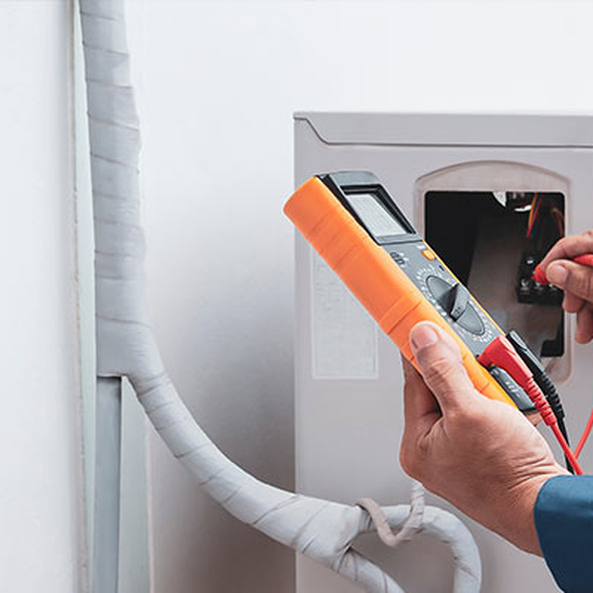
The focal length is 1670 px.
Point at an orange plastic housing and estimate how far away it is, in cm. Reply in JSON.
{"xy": [375, 275], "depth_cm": 97.6}
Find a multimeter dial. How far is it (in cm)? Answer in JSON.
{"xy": [455, 304], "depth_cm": 98.6}
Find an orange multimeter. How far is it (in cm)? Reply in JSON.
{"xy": [396, 272], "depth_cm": 97.8}
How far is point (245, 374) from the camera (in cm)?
127.1
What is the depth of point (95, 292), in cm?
106.3
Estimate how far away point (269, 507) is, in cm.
110.1
